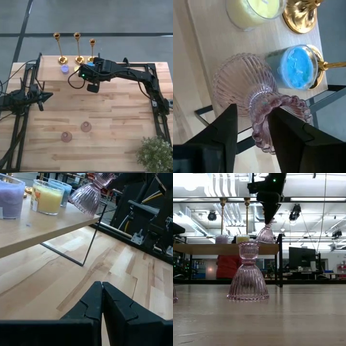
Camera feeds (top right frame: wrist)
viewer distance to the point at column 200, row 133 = 6.3 centimetres
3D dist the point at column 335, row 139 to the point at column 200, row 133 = 5.6 centimetres
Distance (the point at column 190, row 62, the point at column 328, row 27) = 205.4 centimetres
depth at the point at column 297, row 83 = 18.7 centimetres
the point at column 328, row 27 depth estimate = 197.7 centimetres
